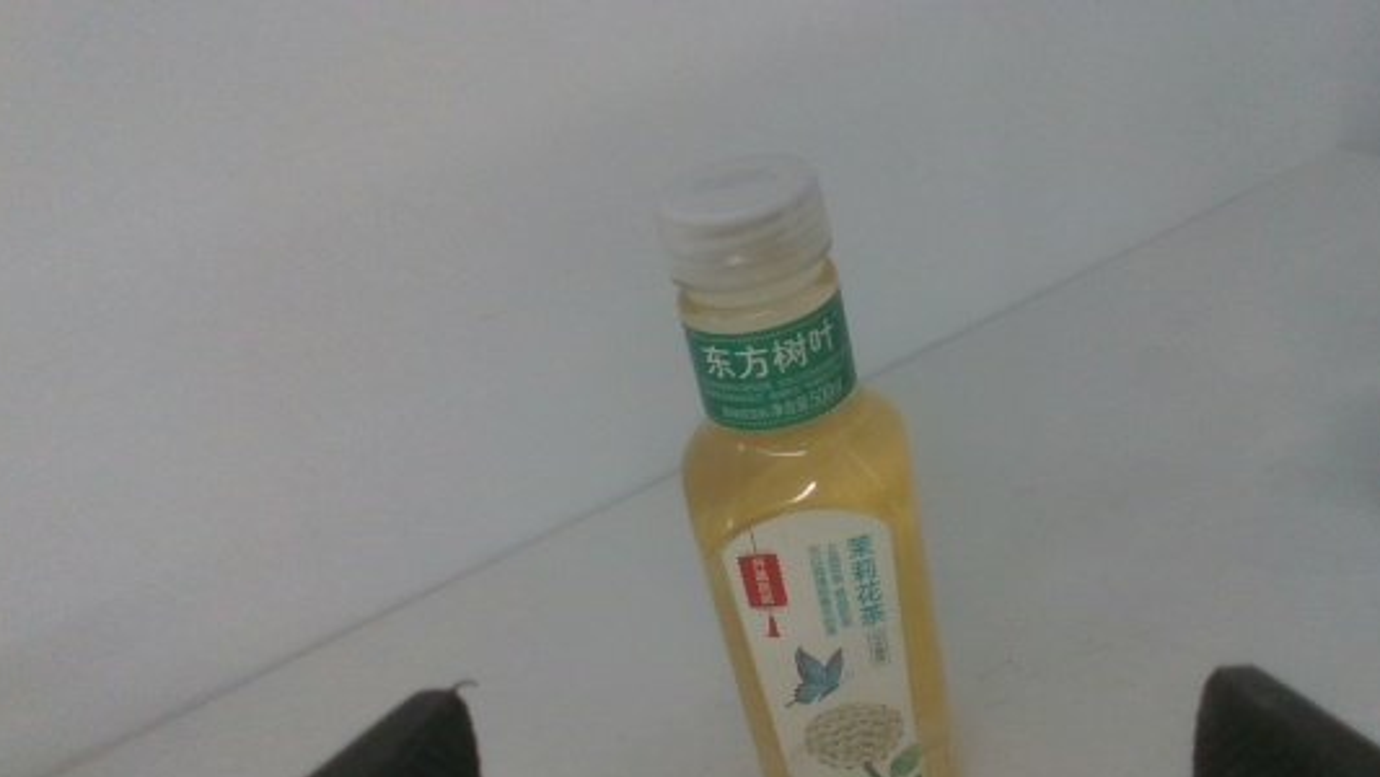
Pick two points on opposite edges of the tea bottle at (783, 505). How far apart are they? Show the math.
Real size ≈ 5.7 cm
Edges: (690, 520), (913, 485)
Apparent size = sqrt((913 - 690)^2 + (520 - 485)^2) = 226 px
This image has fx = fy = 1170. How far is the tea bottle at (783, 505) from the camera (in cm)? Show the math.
Distance from the camera = focal length * real size / apparent size = 1170 * 5.7 / 226 = 29.5 cm
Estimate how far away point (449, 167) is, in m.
0.456
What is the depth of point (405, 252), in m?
0.461
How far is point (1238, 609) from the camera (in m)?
0.416
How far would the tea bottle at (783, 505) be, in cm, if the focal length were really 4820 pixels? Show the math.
Distance from the camera = focal length * real size / apparent size = 4820 * 5.7 / 226 = 121.6 cm
